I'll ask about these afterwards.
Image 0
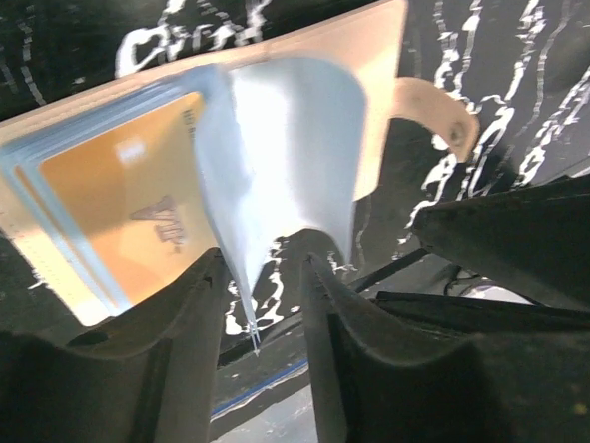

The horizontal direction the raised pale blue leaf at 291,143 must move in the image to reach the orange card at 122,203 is left.
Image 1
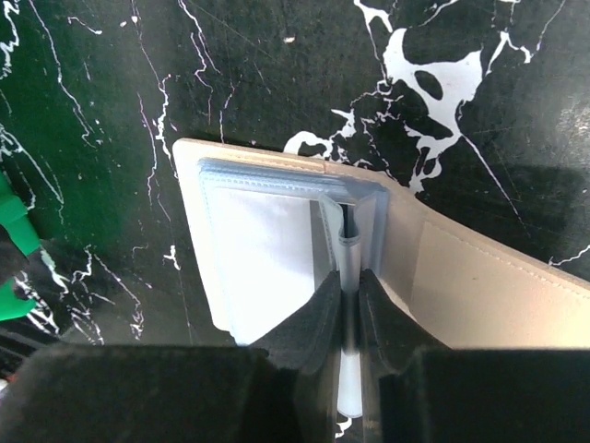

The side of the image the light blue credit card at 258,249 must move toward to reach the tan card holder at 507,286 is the right.
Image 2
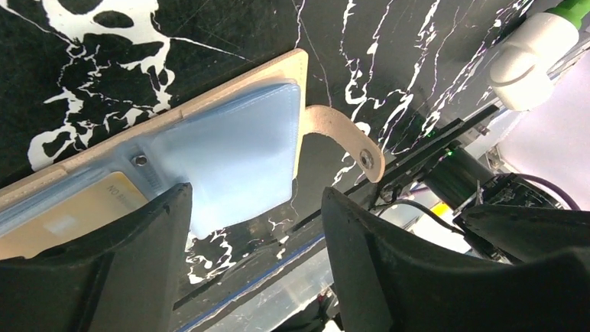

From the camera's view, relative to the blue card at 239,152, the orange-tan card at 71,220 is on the left.
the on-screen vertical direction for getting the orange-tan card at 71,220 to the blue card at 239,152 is up
